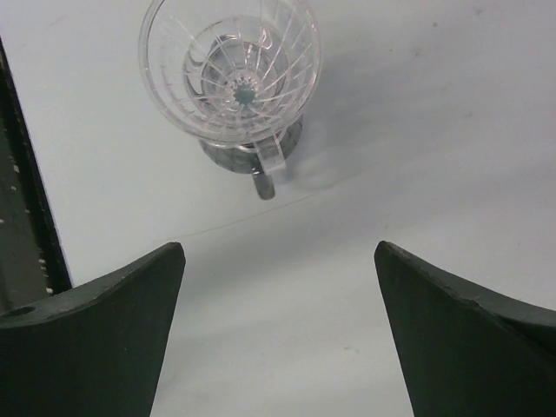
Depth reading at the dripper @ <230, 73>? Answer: It's about 0.261 metres away.
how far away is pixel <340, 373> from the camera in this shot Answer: That's 0.377 metres.
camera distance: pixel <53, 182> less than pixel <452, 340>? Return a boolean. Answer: False
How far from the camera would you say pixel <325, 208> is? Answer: Around 0.371 metres.
